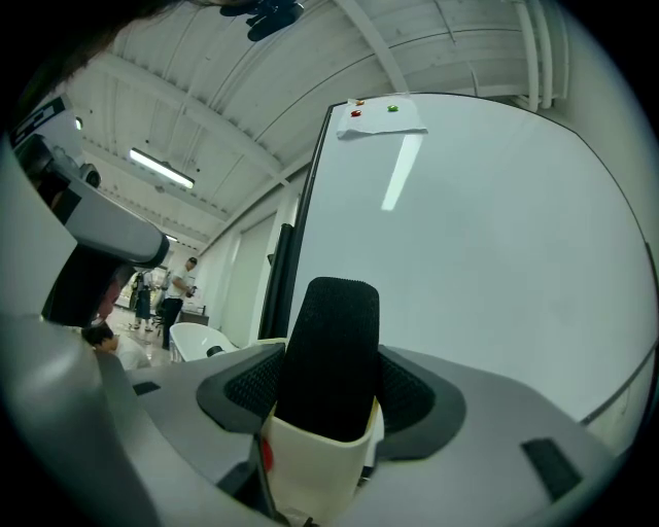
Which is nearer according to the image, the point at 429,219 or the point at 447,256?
the point at 447,256

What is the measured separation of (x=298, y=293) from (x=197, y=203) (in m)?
3.717

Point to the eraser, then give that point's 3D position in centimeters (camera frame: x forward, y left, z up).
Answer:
(331,360), at (8.8, -0.1, -5.9)

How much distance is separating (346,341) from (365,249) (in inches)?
4.85

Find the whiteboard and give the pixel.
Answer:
(484, 238)

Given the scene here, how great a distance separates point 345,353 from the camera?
88 mm

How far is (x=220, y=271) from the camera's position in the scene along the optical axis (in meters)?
2.715

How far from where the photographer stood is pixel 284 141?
158.4 cm

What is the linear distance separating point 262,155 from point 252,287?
1.856m

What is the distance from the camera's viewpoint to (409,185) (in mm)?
199

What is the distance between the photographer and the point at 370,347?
90 mm

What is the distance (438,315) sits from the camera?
137mm

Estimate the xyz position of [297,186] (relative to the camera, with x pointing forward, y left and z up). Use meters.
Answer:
(1.929, 0.434, 1.059)

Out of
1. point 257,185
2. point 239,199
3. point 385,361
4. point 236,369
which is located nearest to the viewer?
point 236,369

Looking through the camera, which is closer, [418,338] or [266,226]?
[418,338]

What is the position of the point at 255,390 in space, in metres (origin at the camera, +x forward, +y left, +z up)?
(0.066, 0.040, -0.068)

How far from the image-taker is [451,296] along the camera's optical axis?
0.451 feet

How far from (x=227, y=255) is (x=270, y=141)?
2.221 metres

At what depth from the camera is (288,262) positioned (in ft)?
0.719
